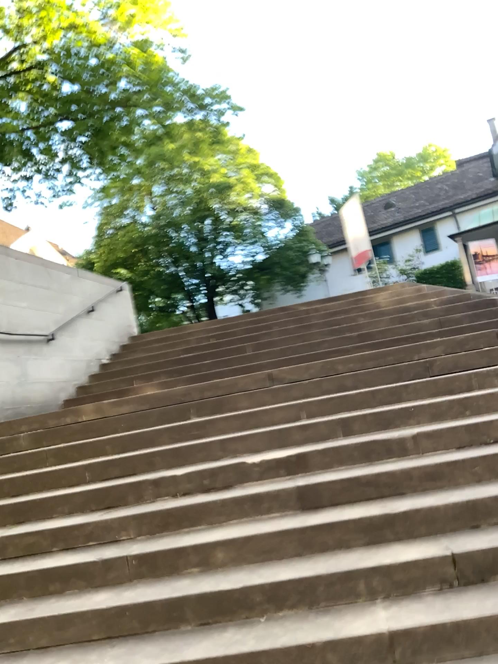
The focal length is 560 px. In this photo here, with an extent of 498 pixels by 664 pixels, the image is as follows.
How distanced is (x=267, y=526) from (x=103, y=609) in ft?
3.03

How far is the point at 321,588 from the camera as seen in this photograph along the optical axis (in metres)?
2.54

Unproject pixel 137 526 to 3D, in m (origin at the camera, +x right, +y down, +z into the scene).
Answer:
(-0.65, 1.19, 3.27)

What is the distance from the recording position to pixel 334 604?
2459 millimetres

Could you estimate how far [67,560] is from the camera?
305 centimetres

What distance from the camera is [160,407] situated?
15.9 feet

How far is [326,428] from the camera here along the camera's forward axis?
13.1 feet

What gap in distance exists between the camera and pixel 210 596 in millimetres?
2643

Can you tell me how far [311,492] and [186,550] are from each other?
2.59 feet

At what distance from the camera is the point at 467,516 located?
281 centimetres

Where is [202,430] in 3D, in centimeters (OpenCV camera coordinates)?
(-35, 82, 430)

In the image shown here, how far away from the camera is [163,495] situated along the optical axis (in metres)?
3.56

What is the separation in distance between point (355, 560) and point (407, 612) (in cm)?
38

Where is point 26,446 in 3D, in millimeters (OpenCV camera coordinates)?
(-1817, 993, 4547)

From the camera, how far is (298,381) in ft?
15.7

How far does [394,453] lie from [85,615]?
1981mm
